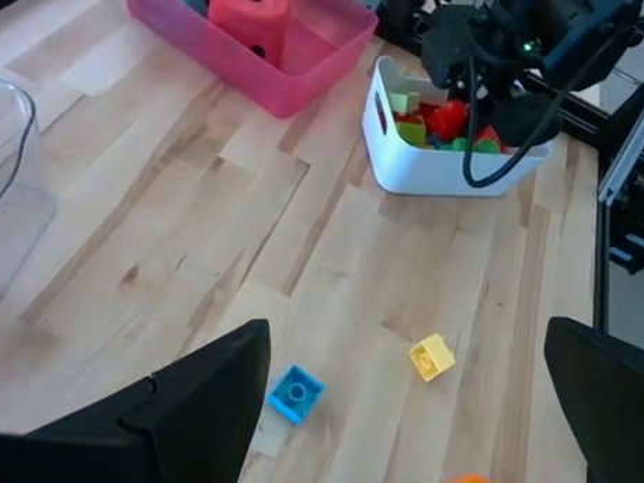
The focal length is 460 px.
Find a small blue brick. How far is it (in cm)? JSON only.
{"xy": [296, 393], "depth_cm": 36.1}
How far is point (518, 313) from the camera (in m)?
0.487
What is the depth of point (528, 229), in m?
0.554
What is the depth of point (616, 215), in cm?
75.1
